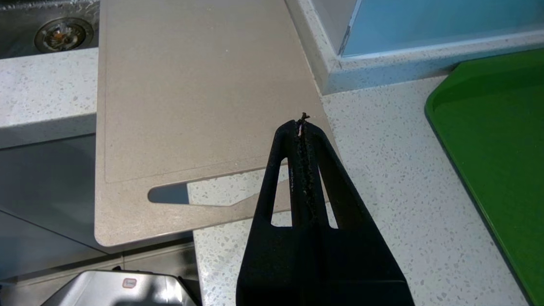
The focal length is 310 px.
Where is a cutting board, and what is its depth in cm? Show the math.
Position in the image: (200, 89)
Edge pixels: (97, 114), (320, 93)
Size in pixels = sqrt((320 - 97)^2 + (114 - 93)^2) = 224 px
True size: about 24.7 cm
Depth = focal length * true size / size in pixels = 310 * 24.7 / 224 = 34.2 cm
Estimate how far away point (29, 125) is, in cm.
32.8
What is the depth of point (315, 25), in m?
0.367
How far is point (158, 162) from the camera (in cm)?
31.2
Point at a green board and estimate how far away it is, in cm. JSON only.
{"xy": [517, 161], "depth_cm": 34.5}
